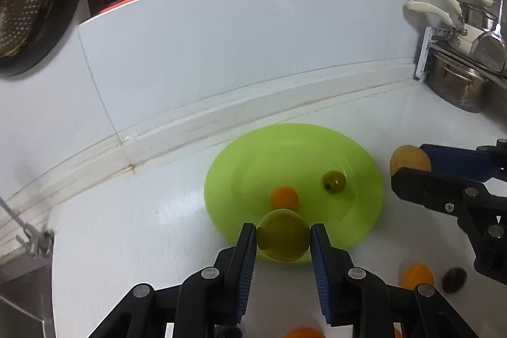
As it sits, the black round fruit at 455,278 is 0.026 meters tall.
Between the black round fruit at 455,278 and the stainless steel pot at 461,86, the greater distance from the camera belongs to the stainless steel pot.
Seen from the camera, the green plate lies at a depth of 0.290 meters.
